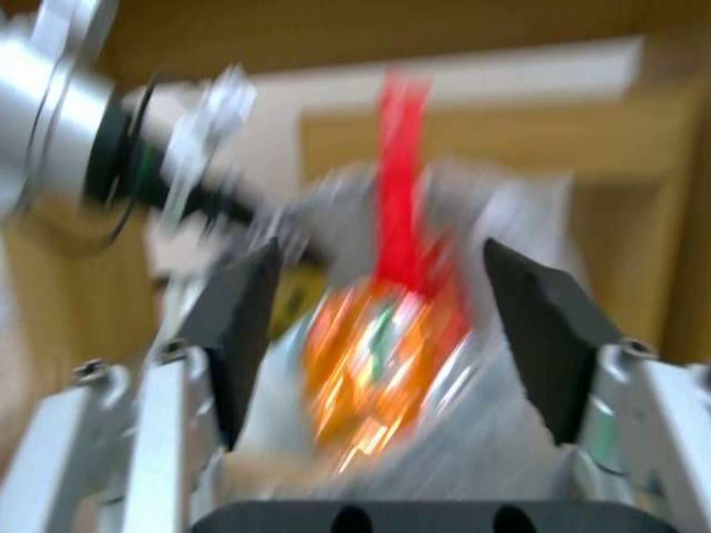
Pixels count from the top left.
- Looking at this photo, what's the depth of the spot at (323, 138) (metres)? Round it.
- About 0.58 m.
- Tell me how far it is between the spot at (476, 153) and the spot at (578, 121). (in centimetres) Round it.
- About 14 cm.
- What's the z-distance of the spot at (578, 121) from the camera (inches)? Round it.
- About 20 in.
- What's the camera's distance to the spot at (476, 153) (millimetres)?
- About 541 mm.
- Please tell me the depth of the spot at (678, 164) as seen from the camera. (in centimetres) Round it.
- About 49 cm.
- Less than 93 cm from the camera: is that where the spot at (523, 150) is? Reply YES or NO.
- YES.
